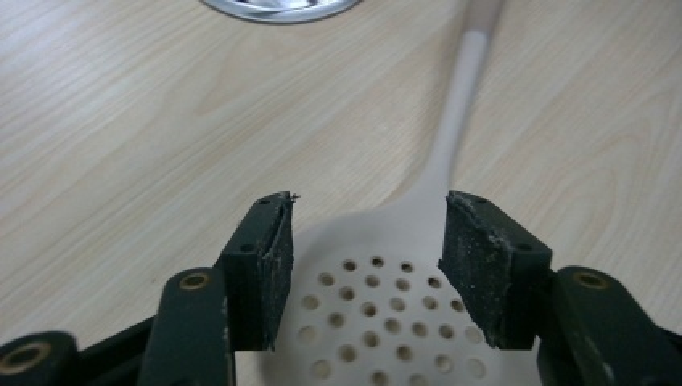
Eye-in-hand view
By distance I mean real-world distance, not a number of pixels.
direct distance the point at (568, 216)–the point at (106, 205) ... 229 millimetres
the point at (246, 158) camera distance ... 182 millimetres
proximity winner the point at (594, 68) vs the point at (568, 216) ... The point at (568, 216)
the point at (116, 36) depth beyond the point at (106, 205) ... 41 millimetres
